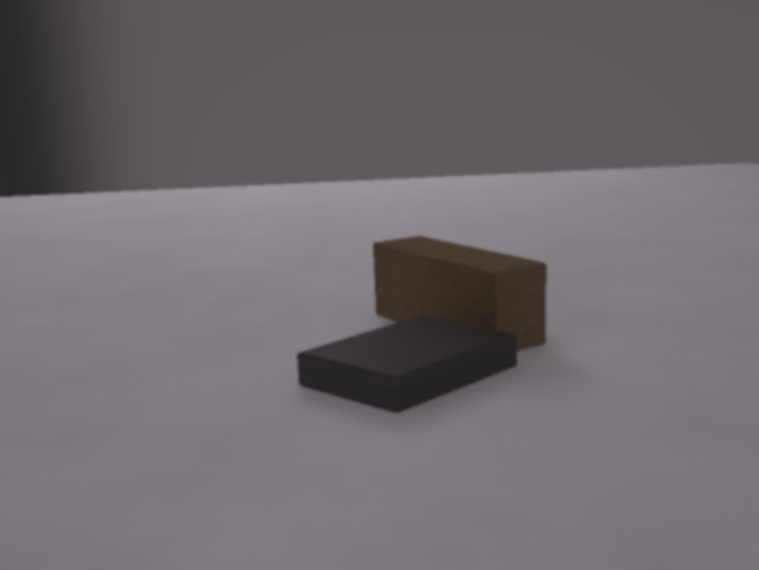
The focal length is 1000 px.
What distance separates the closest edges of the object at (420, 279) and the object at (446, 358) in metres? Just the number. 0.006
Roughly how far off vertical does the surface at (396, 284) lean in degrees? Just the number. 0
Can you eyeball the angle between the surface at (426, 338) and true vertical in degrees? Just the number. 90
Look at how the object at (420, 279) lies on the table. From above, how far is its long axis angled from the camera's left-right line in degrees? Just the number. 57
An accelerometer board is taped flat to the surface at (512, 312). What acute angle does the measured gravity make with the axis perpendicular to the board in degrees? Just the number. 90
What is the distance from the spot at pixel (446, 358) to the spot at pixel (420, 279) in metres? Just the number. 0.085
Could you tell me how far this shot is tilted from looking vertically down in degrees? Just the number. 77
